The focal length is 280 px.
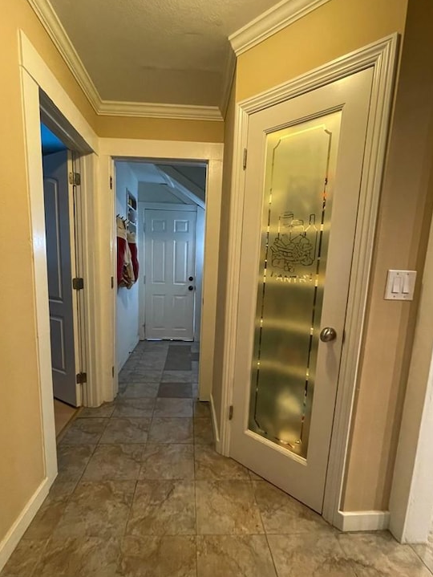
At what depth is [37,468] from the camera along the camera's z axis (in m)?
1.27

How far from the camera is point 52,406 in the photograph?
141cm

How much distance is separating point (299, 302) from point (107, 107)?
2035mm

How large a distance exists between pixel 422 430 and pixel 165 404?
1.83 metres

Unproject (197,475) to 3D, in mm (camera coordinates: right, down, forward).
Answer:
(-112, 1090, 1551)

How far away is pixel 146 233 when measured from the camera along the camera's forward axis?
432 centimetres

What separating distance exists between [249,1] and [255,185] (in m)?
0.76

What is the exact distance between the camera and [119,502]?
133 cm

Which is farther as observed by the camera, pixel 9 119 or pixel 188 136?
pixel 188 136

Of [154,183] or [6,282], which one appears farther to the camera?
[154,183]

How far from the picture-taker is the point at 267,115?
1469 mm

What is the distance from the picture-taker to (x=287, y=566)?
1.09m

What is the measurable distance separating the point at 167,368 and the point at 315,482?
2177 mm

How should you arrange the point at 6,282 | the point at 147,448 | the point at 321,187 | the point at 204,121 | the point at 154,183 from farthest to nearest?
1. the point at 154,183
2. the point at 204,121
3. the point at 147,448
4. the point at 321,187
5. the point at 6,282

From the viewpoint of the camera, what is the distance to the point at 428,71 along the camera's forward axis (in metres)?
1.11

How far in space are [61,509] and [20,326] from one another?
935 millimetres

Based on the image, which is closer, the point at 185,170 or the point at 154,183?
the point at 185,170

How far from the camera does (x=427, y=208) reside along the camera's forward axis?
46.0 inches

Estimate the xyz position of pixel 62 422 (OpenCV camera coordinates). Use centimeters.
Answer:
(-117, 102, 200)

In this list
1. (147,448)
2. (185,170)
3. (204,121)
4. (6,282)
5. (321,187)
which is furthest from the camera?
(185,170)

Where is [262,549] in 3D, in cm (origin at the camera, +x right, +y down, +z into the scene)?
(20, 113, 115)

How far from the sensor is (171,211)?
4.32 meters

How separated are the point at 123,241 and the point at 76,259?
97 centimetres
